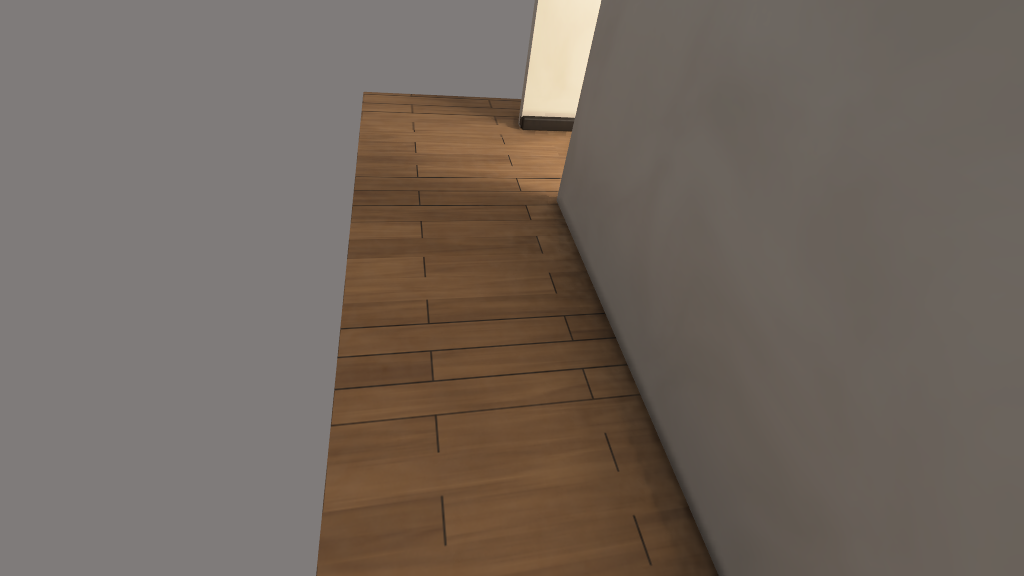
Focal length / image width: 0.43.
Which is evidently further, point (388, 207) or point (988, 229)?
point (388, 207)

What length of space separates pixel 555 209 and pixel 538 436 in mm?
900

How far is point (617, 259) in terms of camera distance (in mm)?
1235

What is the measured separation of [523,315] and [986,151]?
37.97 inches

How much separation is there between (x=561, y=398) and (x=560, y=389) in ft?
0.083

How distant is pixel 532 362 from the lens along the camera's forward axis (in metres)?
1.171

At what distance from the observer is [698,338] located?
0.899 meters

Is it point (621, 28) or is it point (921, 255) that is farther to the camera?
point (621, 28)

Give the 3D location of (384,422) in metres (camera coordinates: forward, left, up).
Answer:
(1.007, 0.279, -0.294)

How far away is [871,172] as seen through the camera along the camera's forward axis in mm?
551

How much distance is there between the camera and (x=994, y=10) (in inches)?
16.95

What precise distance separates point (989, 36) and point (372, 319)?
3.837ft

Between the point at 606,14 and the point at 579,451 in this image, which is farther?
the point at 606,14

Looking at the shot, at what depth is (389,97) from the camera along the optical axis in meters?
2.171

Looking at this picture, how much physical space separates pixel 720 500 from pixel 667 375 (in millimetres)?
262

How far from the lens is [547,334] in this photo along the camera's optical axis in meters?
1.244

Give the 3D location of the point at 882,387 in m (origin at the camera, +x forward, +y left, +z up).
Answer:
(0.549, -0.442, -0.119)

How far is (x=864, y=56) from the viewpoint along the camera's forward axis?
0.553 metres

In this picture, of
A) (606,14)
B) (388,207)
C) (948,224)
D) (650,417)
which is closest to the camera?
(948,224)

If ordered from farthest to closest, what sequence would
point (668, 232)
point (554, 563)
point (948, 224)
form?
point (668, 232), point (554, 563), point (948, 224)

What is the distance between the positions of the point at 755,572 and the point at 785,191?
2.058 ft

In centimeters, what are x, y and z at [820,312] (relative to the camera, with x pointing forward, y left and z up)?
(62.8, -42.1, -3.3)

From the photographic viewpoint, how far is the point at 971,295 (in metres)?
0.458
